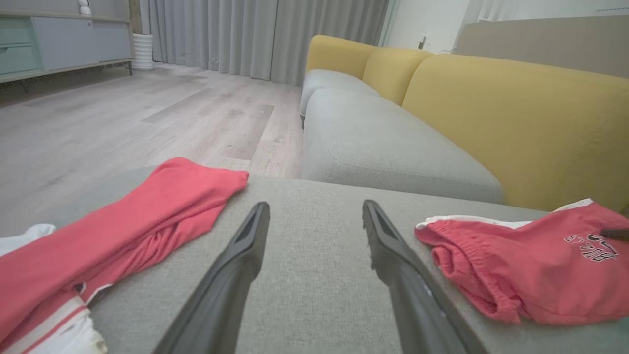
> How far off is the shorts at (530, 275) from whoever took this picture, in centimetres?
About 23 centimetres.
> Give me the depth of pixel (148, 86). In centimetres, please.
Roughly 214 centimetres.
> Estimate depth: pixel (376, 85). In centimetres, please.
I'd estimate 207 centimetres.
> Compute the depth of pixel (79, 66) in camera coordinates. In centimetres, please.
It's roughly 174 centimetres from the lens.
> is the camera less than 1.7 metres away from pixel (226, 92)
Nope
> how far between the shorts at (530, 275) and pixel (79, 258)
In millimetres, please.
Around 416 millimetres.
